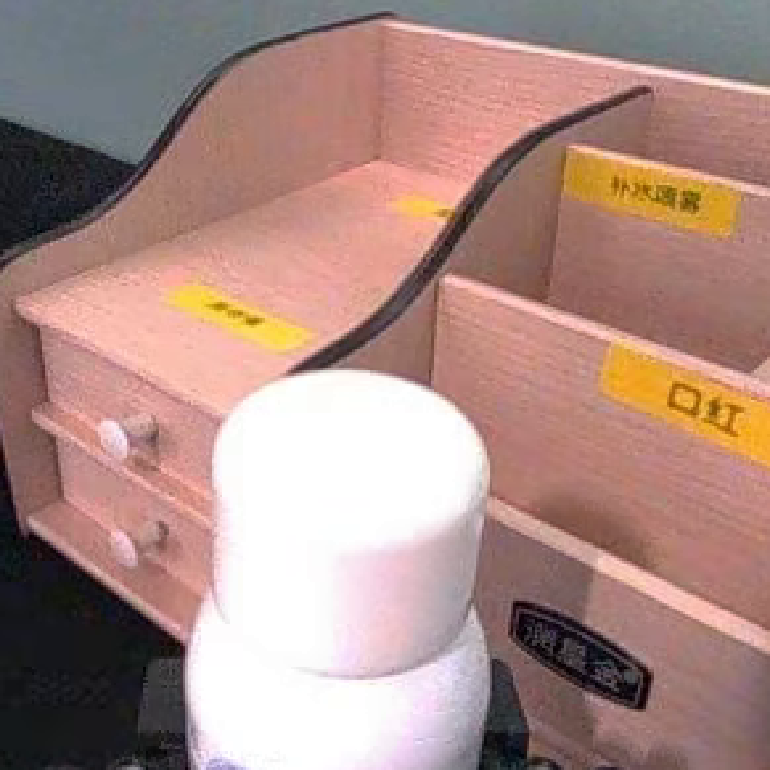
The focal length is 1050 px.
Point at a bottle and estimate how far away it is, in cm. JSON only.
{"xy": [334, 660], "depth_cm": 12.1}
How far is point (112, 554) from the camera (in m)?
0.33
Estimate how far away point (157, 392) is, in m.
0.28
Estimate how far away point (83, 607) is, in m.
0.32
